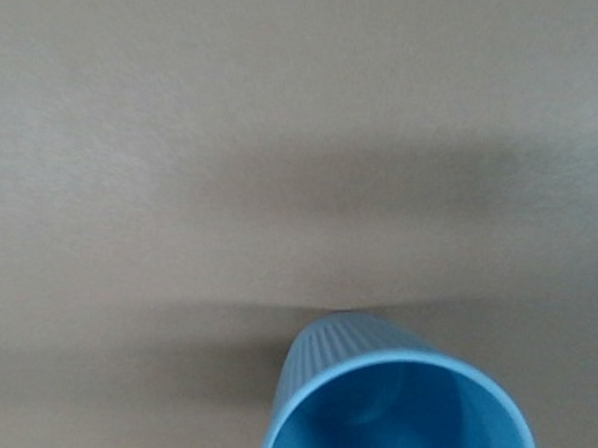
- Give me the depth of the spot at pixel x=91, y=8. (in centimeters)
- 25.5 cm.
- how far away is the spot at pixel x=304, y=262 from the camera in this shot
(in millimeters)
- 273 mm.
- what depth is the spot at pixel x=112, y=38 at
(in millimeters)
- 257 mm.
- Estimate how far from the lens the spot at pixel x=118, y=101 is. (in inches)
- 10.2 in.
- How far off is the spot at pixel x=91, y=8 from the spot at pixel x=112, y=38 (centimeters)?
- 1.4 cm.
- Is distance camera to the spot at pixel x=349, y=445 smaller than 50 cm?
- Yes.
